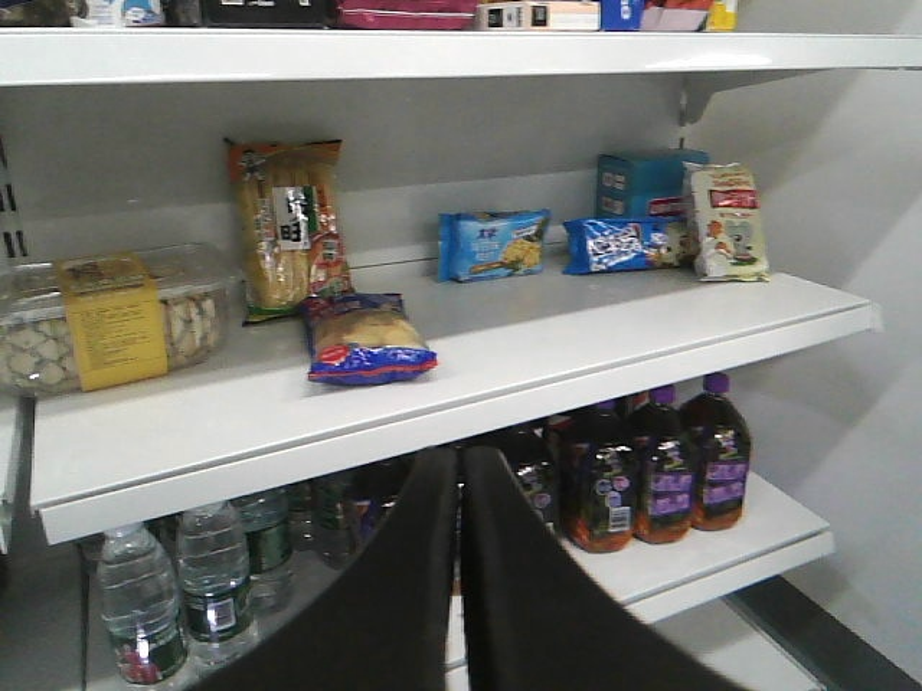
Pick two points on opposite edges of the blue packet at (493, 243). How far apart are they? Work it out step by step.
True size ≈ 8.6 cm
Edges: (492, 211), (495, 277)
Apparent size = √((495 − 492)² + (277 − 211)²) = 66 px
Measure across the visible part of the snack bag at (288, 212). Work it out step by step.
True size ≈ 18.3 cm
Edges: (283, 144), (296, 308)
Apparent size = √((296 − 283)² + (308 − 144)²) = 165 px
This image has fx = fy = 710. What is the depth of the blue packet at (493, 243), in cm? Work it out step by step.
Depth = focal length × true size / apparent size = 710 × 8.6 / 66 = 92.5 cm
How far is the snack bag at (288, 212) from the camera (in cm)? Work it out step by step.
Depth = focal length × true size / apparent size = 710 × 18.3 / 165 = 78.7 cm
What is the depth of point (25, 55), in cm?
39.4
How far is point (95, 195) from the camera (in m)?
0.76
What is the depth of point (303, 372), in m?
0.67
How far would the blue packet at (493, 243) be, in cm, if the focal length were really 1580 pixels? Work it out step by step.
Depth = focal length × true size / apparent size = 1580 × 8.6 / 66 = 205.9 cm
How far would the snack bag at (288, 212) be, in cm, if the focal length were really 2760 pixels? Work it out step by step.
Depth = focal length × true size / apparent size = 2760 × 18.3 / 165 = 306.1 cm
